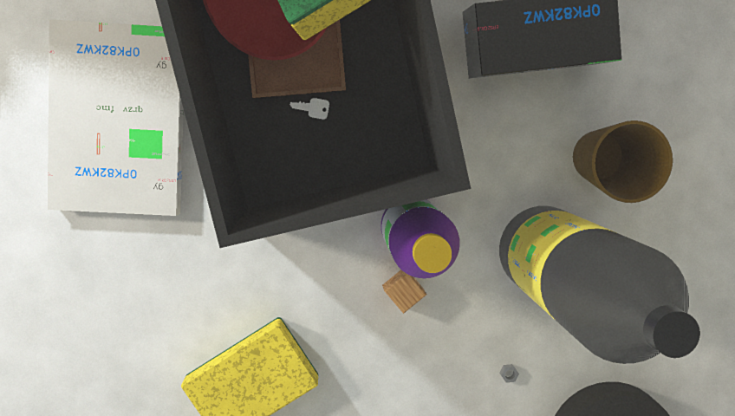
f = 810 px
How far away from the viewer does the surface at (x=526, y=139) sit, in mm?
about 797 mm
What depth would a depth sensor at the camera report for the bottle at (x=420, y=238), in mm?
about 643 mm
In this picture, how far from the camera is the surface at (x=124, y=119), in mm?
about 755 mm
